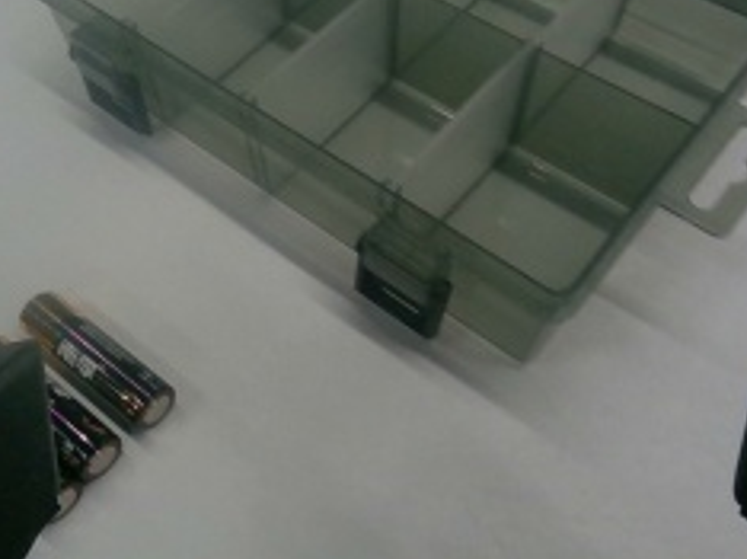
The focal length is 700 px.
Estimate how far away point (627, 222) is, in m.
0.161
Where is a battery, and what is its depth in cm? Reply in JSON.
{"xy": [116, 381], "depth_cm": 18.2}
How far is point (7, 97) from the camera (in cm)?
24.7
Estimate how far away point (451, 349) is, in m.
0.193
